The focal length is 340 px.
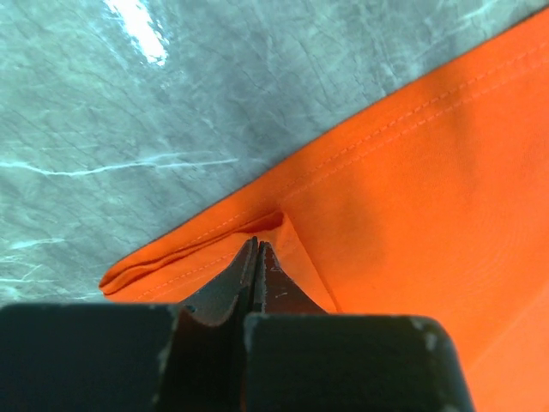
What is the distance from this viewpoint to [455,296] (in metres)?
0.22

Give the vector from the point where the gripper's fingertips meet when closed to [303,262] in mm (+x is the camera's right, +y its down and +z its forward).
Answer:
(22, 12, 35)

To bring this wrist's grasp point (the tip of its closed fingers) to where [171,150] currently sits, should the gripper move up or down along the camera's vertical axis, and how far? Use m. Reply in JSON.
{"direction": "up", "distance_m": 0.043}

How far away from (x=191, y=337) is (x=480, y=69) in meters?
0.15

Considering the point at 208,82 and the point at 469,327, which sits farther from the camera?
the point at 469,327

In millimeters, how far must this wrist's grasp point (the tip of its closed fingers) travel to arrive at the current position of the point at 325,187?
43

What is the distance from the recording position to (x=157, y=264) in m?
0.17

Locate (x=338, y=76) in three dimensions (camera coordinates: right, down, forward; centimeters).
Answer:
(2.6, -5.2, 13.3)

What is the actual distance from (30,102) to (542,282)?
29.4cm

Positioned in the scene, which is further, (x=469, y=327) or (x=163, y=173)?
(x=469, y=327)

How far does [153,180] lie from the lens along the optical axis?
15.3 cm

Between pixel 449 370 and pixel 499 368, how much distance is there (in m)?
0.33

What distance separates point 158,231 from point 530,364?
0.32 metres

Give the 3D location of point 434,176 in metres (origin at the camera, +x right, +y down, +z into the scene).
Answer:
(0.078, -0.015, 0.162)

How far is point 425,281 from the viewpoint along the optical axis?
0.21 metres

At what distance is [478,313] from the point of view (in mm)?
230

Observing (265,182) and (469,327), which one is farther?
(469,327)

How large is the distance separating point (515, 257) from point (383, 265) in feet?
0.27

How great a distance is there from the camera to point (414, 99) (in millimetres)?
140

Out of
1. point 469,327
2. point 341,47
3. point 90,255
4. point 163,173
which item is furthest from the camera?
point 469,327

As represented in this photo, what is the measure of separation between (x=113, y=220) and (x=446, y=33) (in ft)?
0.55

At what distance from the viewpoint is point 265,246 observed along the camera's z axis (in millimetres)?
136

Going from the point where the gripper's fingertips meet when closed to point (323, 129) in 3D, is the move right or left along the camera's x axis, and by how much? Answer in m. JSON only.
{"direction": "right", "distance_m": 0.028}

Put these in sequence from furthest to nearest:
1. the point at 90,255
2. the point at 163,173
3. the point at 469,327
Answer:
1. the point at 469,327
2. the point at 90,255
3. the point at 163,173

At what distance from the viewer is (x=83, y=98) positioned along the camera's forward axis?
0.13m

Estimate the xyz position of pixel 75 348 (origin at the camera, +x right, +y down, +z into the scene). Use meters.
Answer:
(-0.019, 0.013, 0.031)

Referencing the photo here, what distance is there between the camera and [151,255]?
17.5 centimetres
